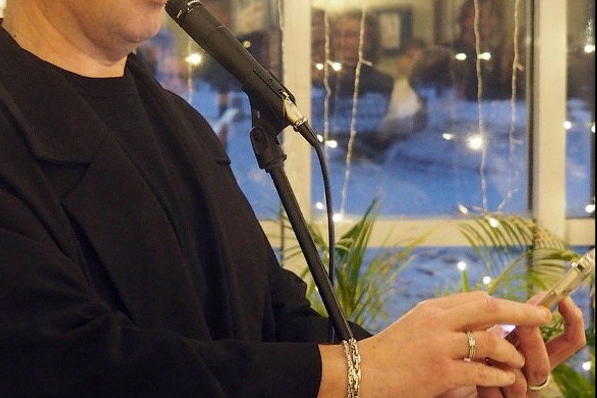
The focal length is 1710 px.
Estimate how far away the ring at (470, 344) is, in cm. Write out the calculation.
Opposite edges: (471, 331), (468, 362)
True size ≈ 2.6 cm
Size in pixels = √((471 − 468)² + (362 − 331)²) = 31 px
Depth = focal length × true size ÷ size in pixels = 1710 × 2.6 ÷ 31 = 143.4 cm
